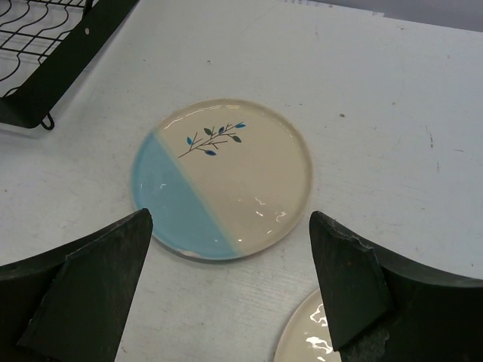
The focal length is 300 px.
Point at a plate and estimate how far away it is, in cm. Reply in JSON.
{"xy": [222, 179], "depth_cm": 33.9}
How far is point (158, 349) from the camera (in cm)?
27.0
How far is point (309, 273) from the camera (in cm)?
29.6
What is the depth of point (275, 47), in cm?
44.5
